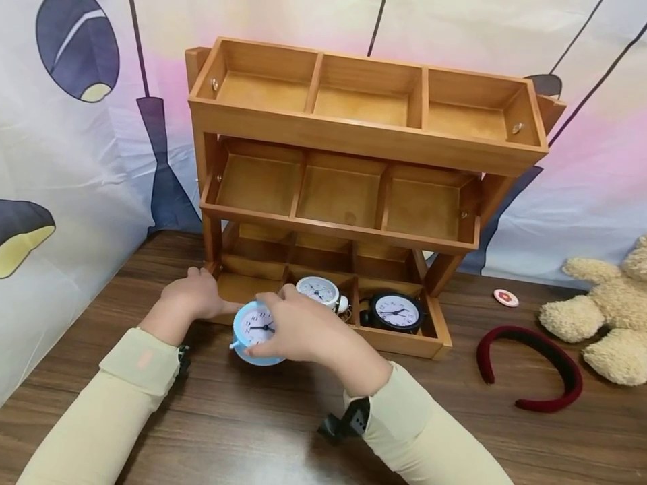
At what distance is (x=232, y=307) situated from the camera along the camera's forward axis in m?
0.45

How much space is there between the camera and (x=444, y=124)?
0.44 meters

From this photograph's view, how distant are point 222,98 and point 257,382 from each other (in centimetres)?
44.1

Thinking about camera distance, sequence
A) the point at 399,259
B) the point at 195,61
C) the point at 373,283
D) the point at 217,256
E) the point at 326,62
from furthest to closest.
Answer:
the point at 399,259, the point at 373,283, the point at 217,256, the point at 326,62, the point at 195,61

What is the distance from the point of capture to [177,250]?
635 millimetres

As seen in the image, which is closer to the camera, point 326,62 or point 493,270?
point 326,62

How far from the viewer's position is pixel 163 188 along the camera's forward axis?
0.56 meters

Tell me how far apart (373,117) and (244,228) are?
413 mm

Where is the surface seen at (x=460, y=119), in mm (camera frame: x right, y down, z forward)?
(182, -183, 445)

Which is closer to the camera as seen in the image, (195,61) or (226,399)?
(195,61)

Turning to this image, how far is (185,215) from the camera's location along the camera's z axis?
64.4 cm

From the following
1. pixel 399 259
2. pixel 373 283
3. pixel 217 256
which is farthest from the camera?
pixel 399 259

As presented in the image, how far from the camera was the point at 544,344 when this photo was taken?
563 mm

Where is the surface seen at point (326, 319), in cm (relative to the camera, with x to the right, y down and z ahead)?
(0.3, 9.2, 34.4)

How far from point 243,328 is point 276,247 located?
0.32 meters

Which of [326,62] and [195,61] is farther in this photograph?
[326,62]

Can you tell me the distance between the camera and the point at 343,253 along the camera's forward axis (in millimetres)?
731

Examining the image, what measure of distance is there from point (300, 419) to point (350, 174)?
0.41m

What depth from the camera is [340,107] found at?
42.5cm

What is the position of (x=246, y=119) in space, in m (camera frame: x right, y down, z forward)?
(-0.087, -0.155, 0.353)

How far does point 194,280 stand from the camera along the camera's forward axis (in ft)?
1.48

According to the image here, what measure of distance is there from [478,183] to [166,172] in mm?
511

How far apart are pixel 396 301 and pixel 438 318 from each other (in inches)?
2.86
